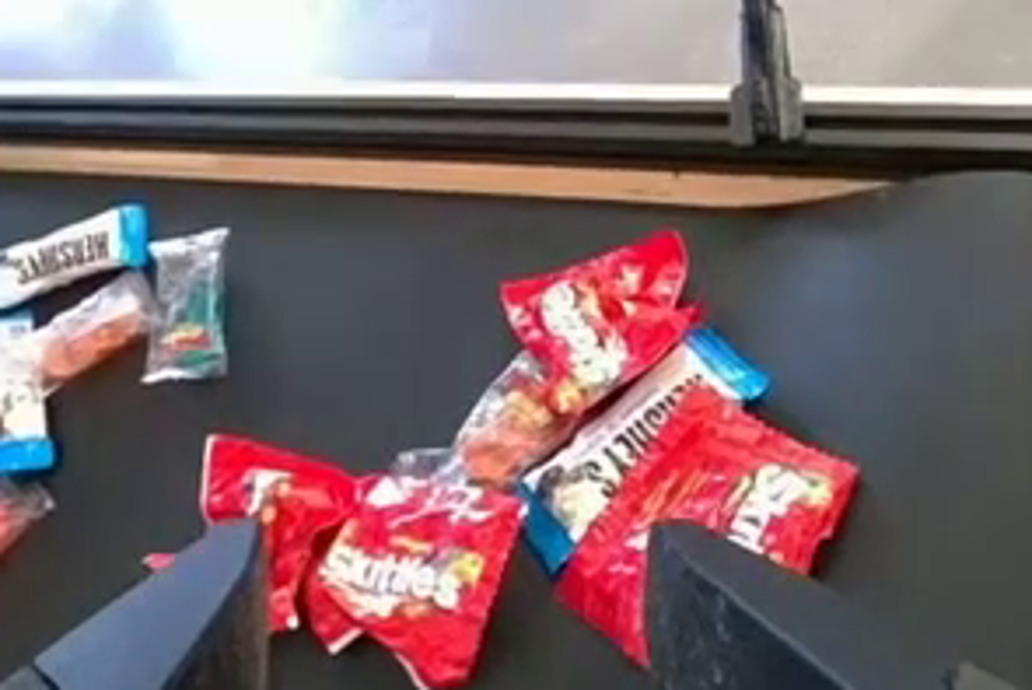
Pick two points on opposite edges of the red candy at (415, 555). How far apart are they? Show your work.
True size ≈ 5.7 cm
Opposite edges: (386, 645), (439, 486)
Size in pixels = √((439 − 386)² + (645 − 486)²) = 168 px
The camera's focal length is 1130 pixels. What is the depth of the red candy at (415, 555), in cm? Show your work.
Distance from the camera = focal length × true size / size in pixels = 1130 × 5.7 / 168 = 38.3 cm
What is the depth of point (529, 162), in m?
0.467
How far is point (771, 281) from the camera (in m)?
0.389
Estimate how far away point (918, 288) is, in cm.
35.9
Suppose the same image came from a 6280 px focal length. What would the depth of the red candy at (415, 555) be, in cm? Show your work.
Distance from the camera = focal length × true size / size in pixels = 6280 × 5.7 / 168 = 213.1 cm
